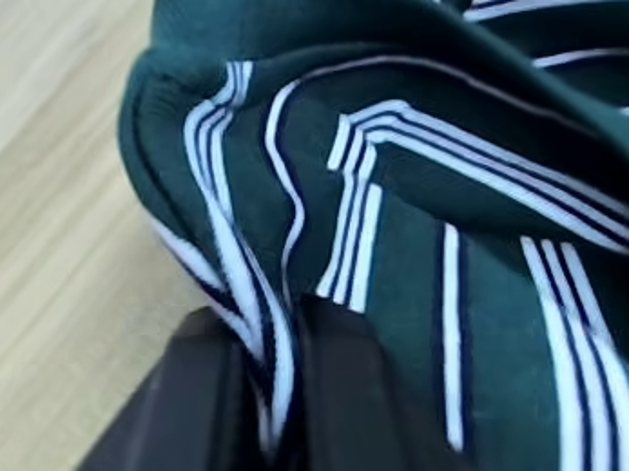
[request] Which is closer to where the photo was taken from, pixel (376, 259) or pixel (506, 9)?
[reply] Pixel (376, 259).
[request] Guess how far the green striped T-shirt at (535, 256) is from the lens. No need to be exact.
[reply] 107 millimetres.
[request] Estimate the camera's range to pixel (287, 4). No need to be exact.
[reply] 119 millimetres.
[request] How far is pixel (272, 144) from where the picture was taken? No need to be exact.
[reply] 114 millimetres.
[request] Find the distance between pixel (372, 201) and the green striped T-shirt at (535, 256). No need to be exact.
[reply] 31 millimetres.
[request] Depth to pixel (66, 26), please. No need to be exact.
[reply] 192 millimetres.
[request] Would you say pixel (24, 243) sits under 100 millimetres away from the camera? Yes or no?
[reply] No.
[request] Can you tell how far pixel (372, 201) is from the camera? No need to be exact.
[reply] 112 millimetres.
